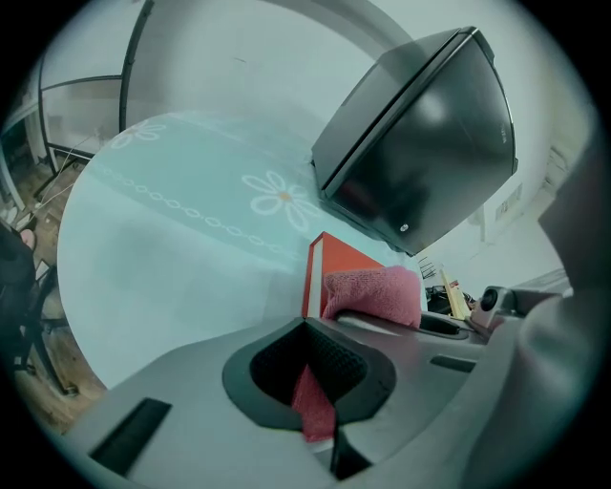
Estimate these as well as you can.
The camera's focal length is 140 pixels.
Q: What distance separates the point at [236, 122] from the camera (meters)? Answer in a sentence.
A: From the lens, the point at [236, 122] is about 0.354 m away.
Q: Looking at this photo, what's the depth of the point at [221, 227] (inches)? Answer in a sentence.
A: The depth of the point at [221, 227] is 5.8 in.
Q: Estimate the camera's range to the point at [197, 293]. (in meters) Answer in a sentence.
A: The z-distance from the camera to the point at [197, 293] is 0.100 m.
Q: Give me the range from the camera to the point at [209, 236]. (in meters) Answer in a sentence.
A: The distance between the lens and the point at [209, 236] is 0.134 m.
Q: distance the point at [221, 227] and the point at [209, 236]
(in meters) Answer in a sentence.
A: Going straight from the point at [221, 227] to the point at [209, 236] covers 0.017 m.
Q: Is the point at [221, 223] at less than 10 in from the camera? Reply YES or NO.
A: YES
